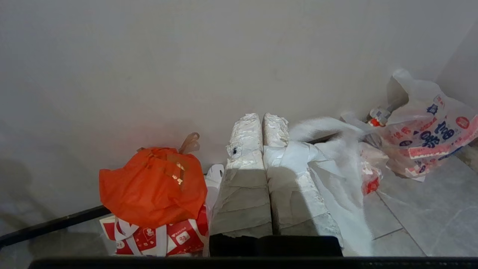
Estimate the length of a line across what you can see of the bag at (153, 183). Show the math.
Actual size ≈ 19.7 cm
Edge pixels: (145, 148), (163, 225)
Size in the image = sqrt((163 - 145)^2 + (225 - 148)^2) = 79 px
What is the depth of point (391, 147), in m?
0.802
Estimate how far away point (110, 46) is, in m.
0.463
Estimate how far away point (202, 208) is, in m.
0.610
